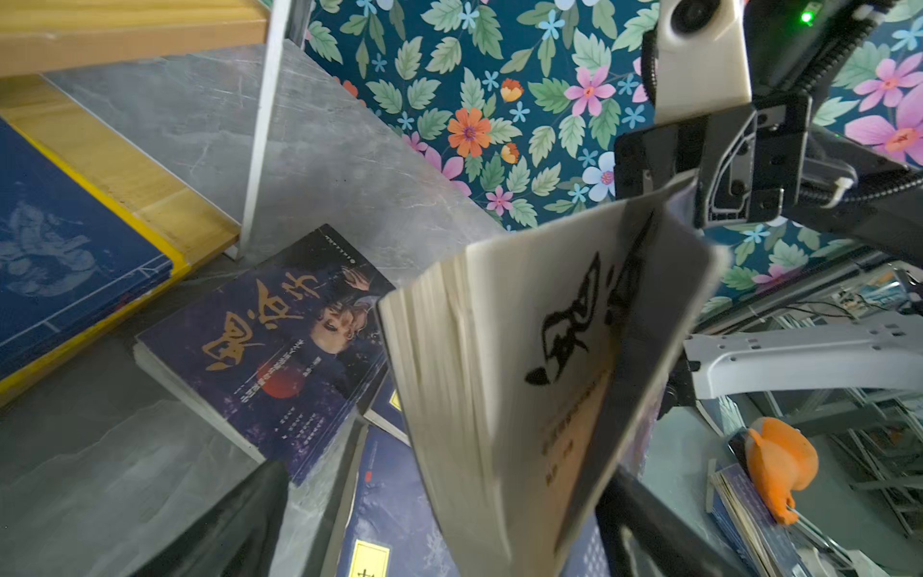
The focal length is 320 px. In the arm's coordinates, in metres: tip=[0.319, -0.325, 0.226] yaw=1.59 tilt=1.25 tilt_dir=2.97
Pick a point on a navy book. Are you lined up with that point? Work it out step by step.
Navy book: at (270, 355)
Spot straight below the gripper: (289, 554)
Gap right in the picture ≈ -0.057 m
Gap up in the picture ≈ 0.120 m
Picture right, in the arm's axes = (cos(yaw), sin(yaw)) = (cos(1.59), sin(1.59)) = (-0.019, 1.000)
Picture up, in the arm's axes = (-sin(yaw), cos(yaw)) = (-1.000, -0.019)
Move = gap right · picture right + gap up · picture up = -0.057 · (-0.019, 1.000) + 0.120 · (-1.000, -0.019) = (-0.119, -0.059) m
New position = tip + move = (0.319, -0.325) + (-0.119, -0.059) = (0.200, -0.384) m
Distance to move = √((-0.119)² + (-0.059)²) = 0.133 m
Lined up (within 0.02 m)? 0.133 ≥ 0.02, so no
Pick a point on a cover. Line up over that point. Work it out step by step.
Cover: at (392, 544)
Spot straight below the gripper: (289, 554)
Gap right in the picture ≈ 0.073 m
Gap up in the picture ≈ 0.009 m
Picture right, in the arm's axes = (cos(yaw), sin(yaw)) = (cos(1.59), sin(1.59)) = (-0.019, 1.000)
Picture up, in the arm's axes = (-sin(yaw), cos(yaw)) = (-1.000, -0.019)
Move = gap right · picture right + gap up · picture up = 0.073 · (-0.019, 1.000) + 0.009 · (-1.000, -0.019) = (-0.010, 0.073) m
New position = tip + move = (0.319, -0.325) + (-0.010, 0.073) = (0.309, -0.252) m
Distance to move = √((-0.010)² + 0.073²) = 0.074 m
Lined up already (within 0.02 m)? 0.074 ≥ 0.02, so no
